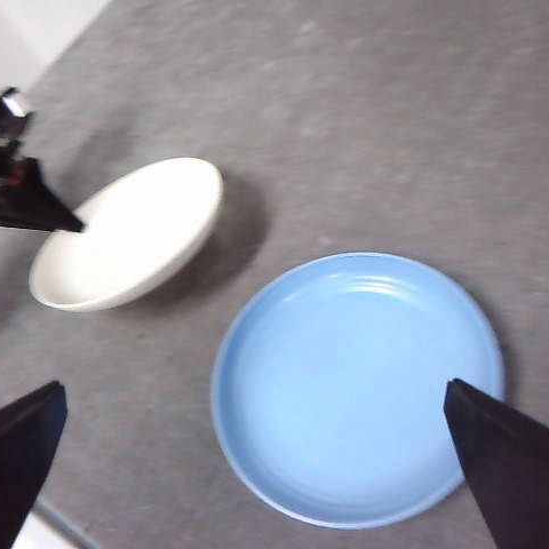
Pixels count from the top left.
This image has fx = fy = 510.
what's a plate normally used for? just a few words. serving and eating food
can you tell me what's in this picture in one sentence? a blue plate sits on a gray surface while a black gripper at the left holds a tilted white dish, with dark gripper fingers at the lower edges.
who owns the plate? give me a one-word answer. unknown
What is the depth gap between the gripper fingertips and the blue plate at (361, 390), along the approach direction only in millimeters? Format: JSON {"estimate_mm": 210}
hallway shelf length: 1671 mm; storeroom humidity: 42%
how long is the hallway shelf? the hallway shelf is 1671 mm long.
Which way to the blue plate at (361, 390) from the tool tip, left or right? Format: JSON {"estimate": "right"}
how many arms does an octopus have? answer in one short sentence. an octopus has eight arms.
